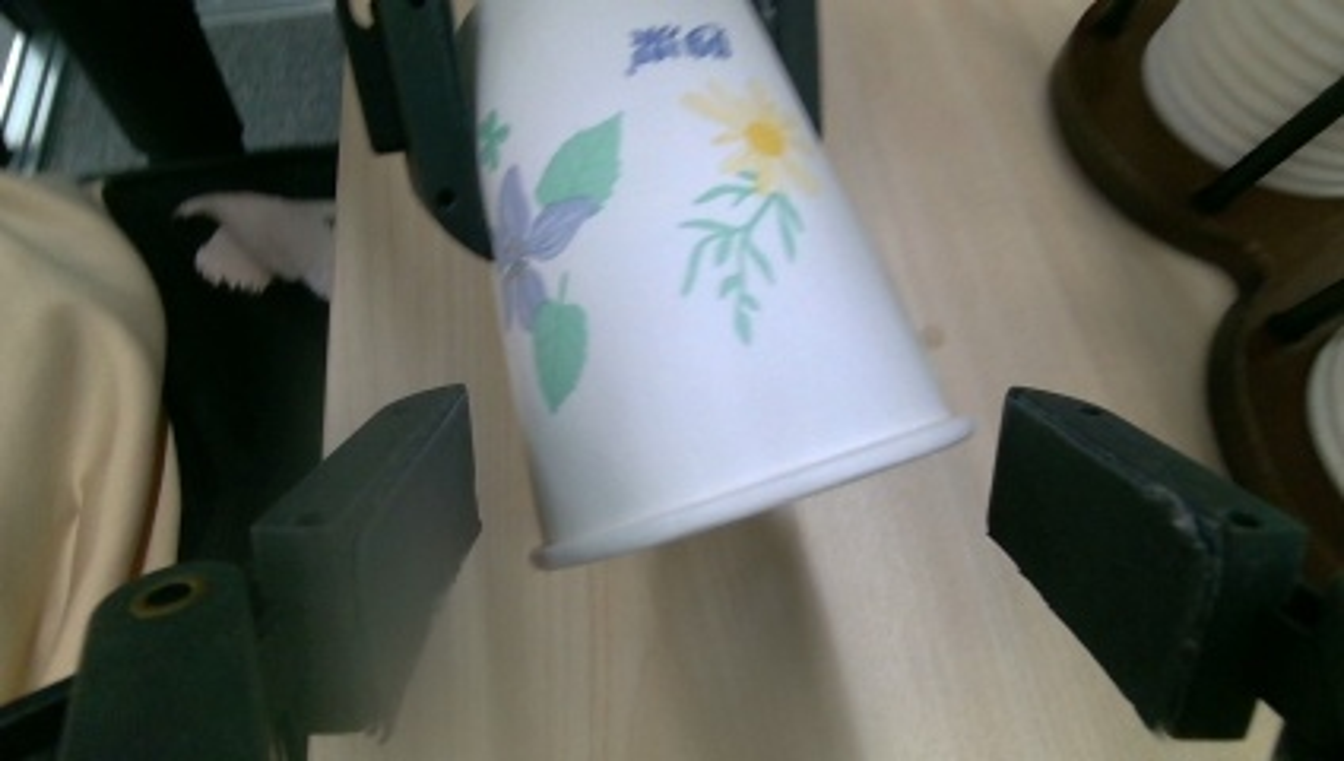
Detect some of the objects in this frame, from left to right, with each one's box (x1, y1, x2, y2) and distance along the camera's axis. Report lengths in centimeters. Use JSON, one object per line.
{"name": "beige cloth", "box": [0, 178, 178, 701], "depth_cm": 20.7}
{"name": "white ribbed cup", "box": [479, 0, 967, 568], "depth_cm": 8.1}
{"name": "brown wooden cup holder", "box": [1049, 0, 1344, 577], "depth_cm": 17.1}
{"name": "white ribbed cup", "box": [1141, 0, 1344, 197], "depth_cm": 17.1}
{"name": "white ribbed cup", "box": [1306, 330, 1344, 495], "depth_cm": 15.3}

